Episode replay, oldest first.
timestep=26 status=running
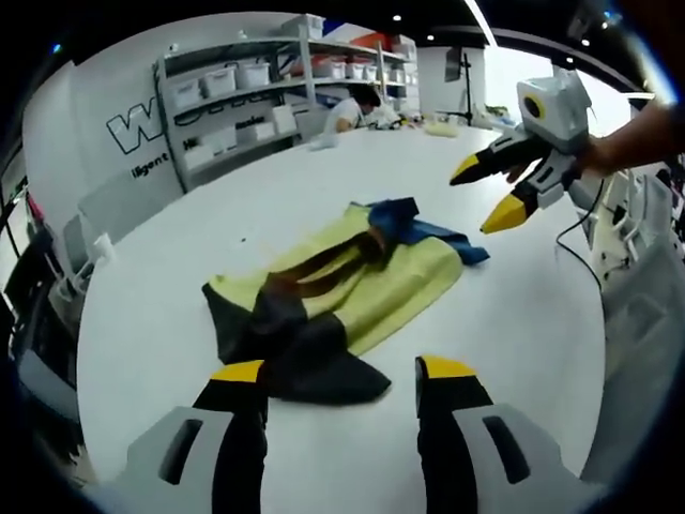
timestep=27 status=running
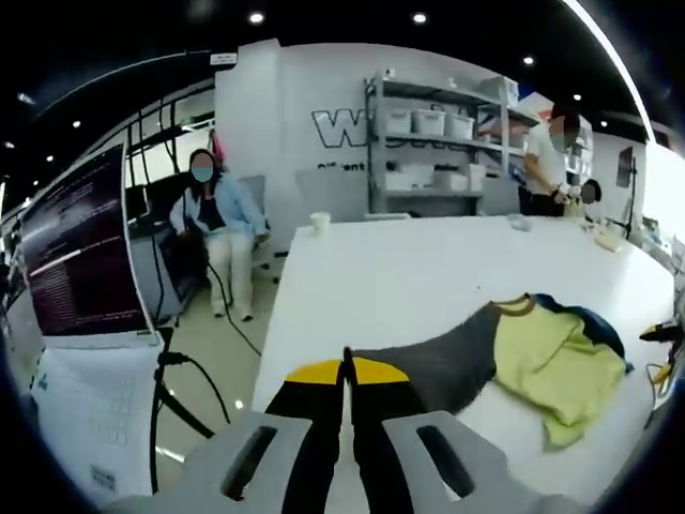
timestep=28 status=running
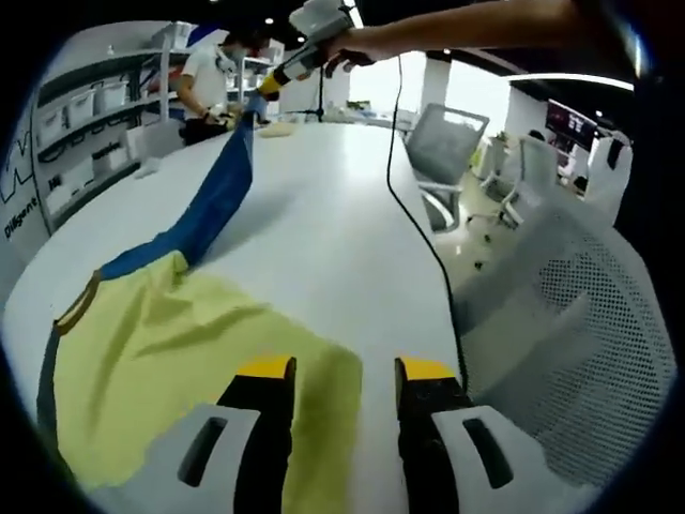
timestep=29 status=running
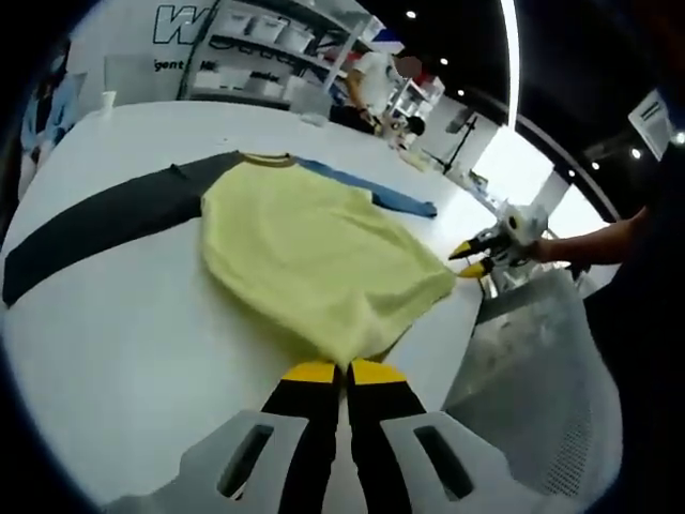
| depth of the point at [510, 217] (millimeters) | 314 |
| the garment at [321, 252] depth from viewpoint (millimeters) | 256 |
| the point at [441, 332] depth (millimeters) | 257 |
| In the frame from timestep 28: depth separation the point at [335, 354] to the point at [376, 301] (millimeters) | 56 |
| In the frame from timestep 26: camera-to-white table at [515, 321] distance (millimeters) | 198 |
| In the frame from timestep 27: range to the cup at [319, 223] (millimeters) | 820 |
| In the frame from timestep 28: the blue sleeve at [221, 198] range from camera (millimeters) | 268 |
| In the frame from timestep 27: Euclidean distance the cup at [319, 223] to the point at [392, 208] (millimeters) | 1924 |
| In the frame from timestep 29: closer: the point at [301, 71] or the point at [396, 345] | point at [396, 345] |
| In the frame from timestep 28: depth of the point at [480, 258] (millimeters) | 1585 |
